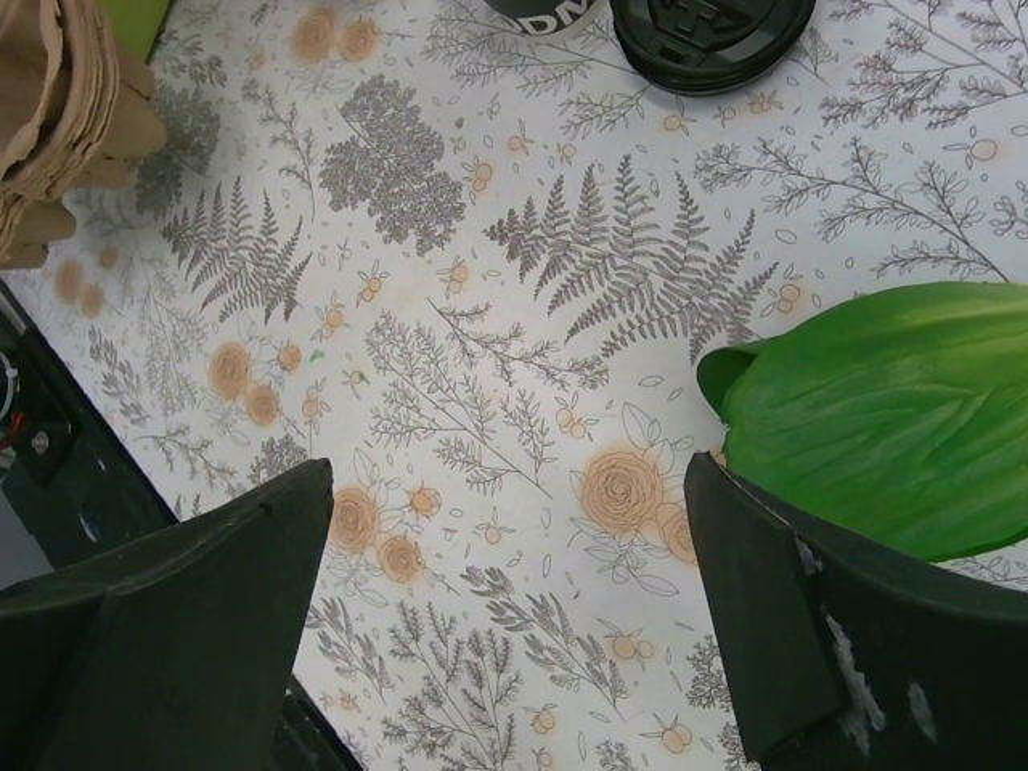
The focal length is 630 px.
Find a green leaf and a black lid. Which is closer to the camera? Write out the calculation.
Green leaf: at (879, 416), depth ~ 21.5 cm
Black lid: at (694, 47), depth ~ 29.2 cm
Compare the depths: 21.5 < 29.2
Answer: green leaf
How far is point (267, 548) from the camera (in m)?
0.11
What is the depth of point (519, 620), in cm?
33.9
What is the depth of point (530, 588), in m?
0.34
